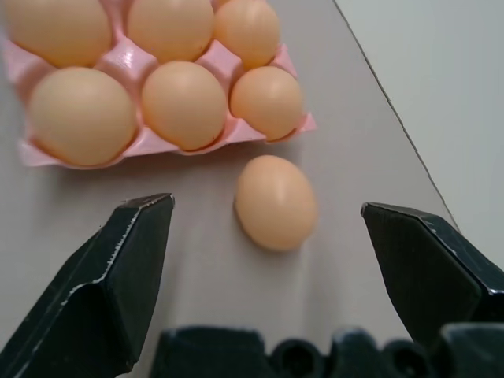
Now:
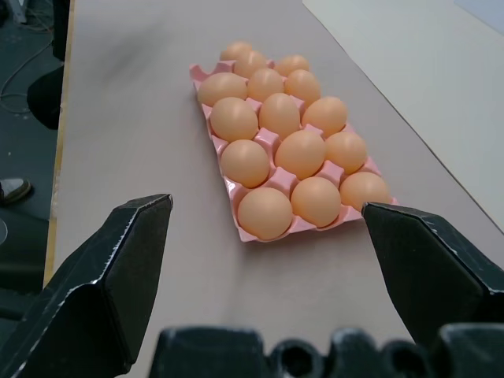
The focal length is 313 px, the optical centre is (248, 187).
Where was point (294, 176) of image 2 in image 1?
[151, 58]
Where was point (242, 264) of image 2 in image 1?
[45, 207]
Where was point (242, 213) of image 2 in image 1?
[34, 111]
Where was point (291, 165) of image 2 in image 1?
[148, 38]
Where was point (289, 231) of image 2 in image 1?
[127, 152]
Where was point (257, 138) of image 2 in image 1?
out of view
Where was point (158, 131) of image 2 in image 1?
out of view
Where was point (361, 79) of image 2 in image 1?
out of view
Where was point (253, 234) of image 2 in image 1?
[53, 154]
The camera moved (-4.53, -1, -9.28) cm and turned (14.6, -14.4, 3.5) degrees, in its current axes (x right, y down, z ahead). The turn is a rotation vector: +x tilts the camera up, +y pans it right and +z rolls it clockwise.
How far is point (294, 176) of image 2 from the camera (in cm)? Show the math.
Same point in image 1: (151, 58)
Lens distortion: small
With the camera's turn undone = (151, 58) rotated by (-14.6, 14.4, -3.5) degrees = (232, 151)
Parallax in x = 232 - 294 = -62 px
Pixels from centre = 232 - 248 = -16 px
Depth = (focal length · move right - pixels from centre · move ahead) / parallax = (313 · (-4.53) - (-16) · (-9.28)) / (-62) = (-1417.89 - 148.48) / (-62) = -1566.37 / (-62) = 25.3 cm
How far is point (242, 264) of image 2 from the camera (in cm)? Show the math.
Same point in image 1: (45, 207)
Lens distortion: small
With the camera's turn undone = (45, 207) rotated by (-14.6, 14.4, -3.5) degrees = (140, 293)
Parallax in x = 140 - 242 = -102 px
Pixels from centre = 140 - 248 = -108 px
Depth = (focal length · move right - pixels from centre · move ahead) / parallax = (313 · (-4.53) - (-108) · (-9.28)) / (-102) = (-1417.89 - 1002.24) / (-102) = -2420.13 / (-102) = 23.7 cm
